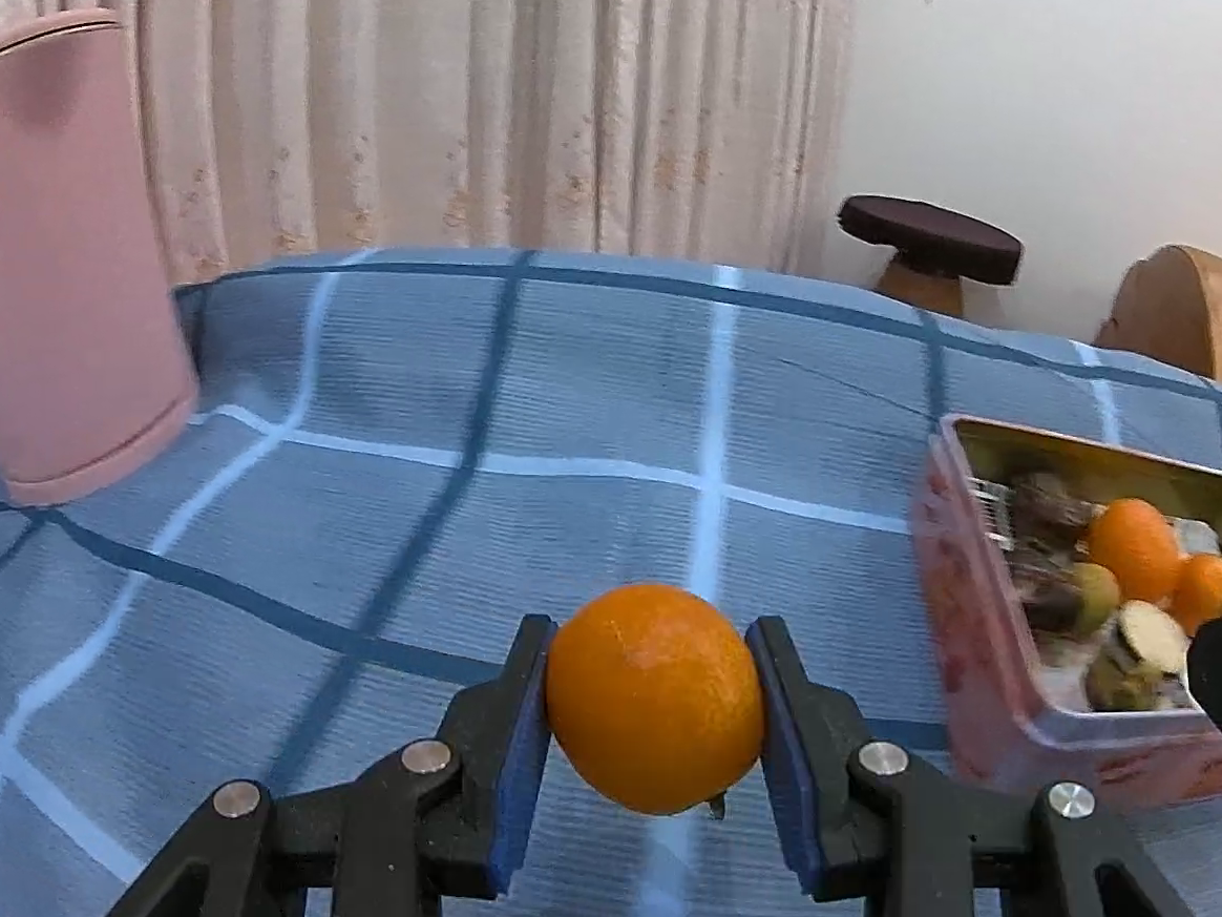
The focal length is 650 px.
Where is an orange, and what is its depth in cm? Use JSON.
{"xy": [654, 700], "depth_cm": 9.0}
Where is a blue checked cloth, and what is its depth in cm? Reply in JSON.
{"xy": [427, 449], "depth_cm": 27.6}
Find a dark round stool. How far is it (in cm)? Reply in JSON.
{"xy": [946, 249], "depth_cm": 169.7}
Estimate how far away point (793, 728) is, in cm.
8.5
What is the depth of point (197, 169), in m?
0.670
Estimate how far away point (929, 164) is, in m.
2.088
